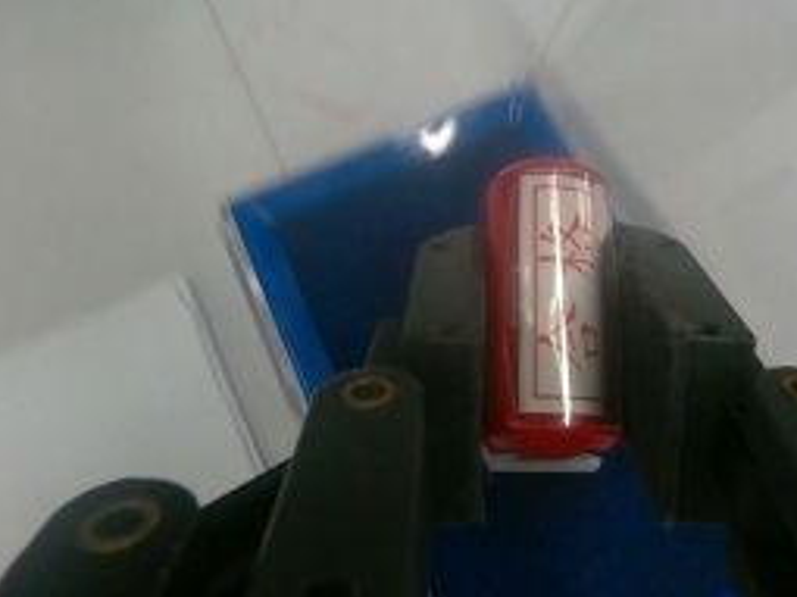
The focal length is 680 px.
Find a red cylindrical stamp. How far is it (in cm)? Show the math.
Pixel: (548, 254)
Opposite edges: (548, 160), (552, 457)
Span in pixels = sqrt((552 - 548)^2 + (457 - 160)^2) = 297 px
Actual span ≈ 4.1 cm
Distance = focal length * actual span / span in pixels = 680 * 4.1 / 297 = 9.4 cm
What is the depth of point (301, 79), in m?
0.20
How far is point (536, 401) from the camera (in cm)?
8.5
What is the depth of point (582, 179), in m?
0.10
